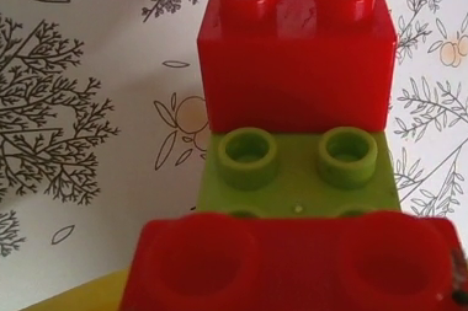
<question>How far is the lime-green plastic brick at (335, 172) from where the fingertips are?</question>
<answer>roughly 2.9cm</answer>
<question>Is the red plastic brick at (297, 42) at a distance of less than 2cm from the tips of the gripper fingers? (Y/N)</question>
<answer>N</answer>
